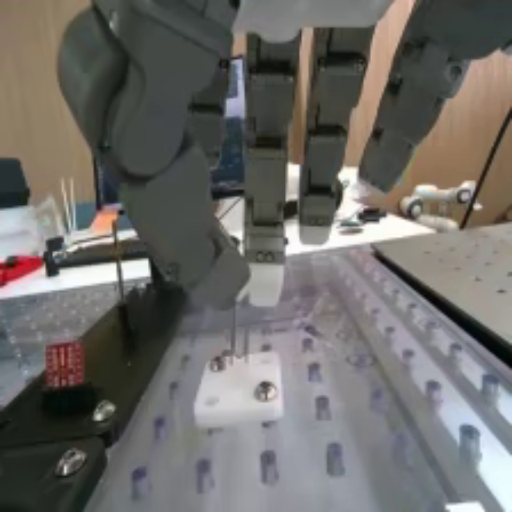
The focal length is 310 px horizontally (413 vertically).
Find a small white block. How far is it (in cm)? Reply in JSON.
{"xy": [227, 396], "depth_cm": 14.0}
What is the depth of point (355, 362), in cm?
16.2
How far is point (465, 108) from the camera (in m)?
2.479
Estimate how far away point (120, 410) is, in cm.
14.2
